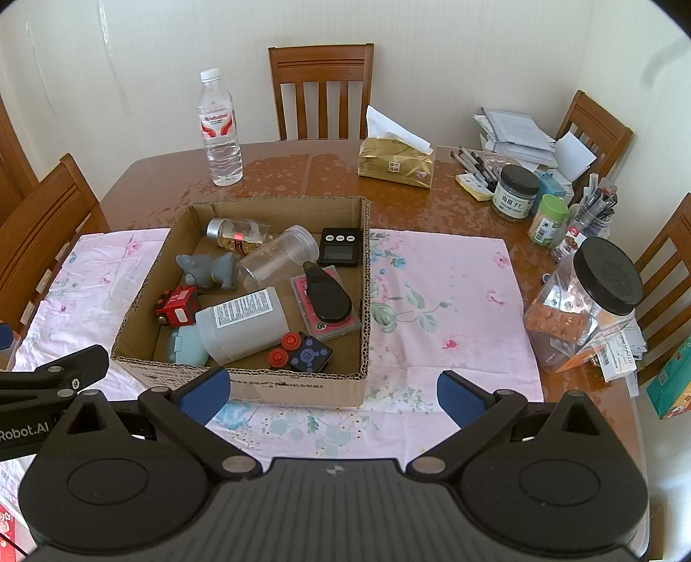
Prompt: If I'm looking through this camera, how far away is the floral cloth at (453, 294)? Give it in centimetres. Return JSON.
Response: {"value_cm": 38.8}

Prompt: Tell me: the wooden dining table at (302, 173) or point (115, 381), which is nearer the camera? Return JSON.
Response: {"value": "point (115, 381)"}

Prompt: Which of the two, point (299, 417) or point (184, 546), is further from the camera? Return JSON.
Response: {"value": "point (299, 417)"}

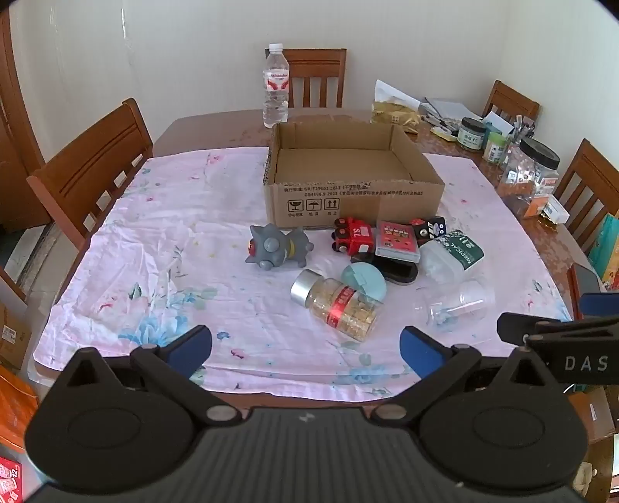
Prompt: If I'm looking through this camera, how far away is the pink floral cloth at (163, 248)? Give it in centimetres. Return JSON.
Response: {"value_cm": 37.0}

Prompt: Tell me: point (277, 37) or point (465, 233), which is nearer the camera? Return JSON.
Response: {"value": "point (465, 233)"}

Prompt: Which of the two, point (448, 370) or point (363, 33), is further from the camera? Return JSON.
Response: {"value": "point (363, 33)"}

